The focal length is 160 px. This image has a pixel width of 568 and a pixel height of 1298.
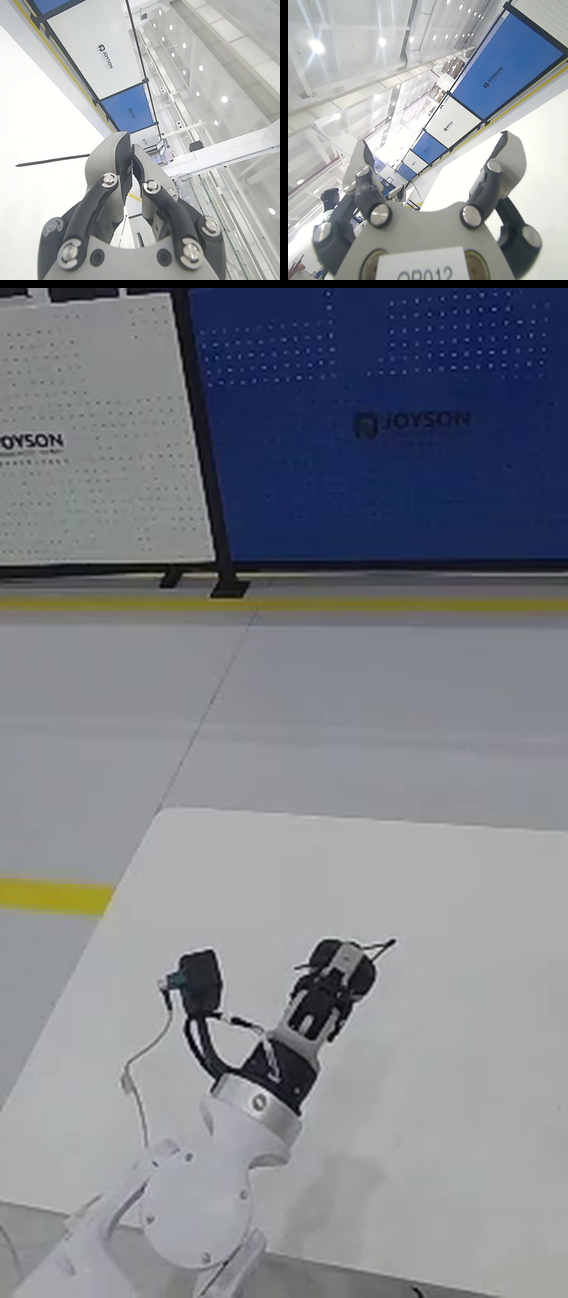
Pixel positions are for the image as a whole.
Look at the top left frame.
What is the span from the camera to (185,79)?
4.986 meters

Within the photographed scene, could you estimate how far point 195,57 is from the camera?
4.350 metres

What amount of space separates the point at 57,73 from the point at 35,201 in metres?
1.765

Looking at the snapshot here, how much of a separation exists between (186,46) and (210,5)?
1.029 m

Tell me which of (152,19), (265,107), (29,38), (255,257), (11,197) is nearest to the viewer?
(11,197)

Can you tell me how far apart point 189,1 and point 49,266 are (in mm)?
5365

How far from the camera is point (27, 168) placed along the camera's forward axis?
25.0 centimetres

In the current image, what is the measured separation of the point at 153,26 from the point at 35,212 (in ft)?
22.769

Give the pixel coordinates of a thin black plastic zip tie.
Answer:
(35, 163)

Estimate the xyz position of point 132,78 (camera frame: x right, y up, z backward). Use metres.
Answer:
(-0.119, 0.852, -2.136)

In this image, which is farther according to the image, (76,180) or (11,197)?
(76,180)

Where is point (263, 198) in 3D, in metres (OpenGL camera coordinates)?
(2.674, -1.272, -3.734)

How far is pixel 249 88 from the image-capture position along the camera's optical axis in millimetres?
3301

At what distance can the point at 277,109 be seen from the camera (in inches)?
116.34

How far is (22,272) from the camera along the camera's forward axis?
0.201 metres

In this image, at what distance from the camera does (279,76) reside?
2.840 m

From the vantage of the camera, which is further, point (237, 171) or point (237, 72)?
point (237, 171)

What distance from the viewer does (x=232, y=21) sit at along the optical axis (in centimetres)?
345.1
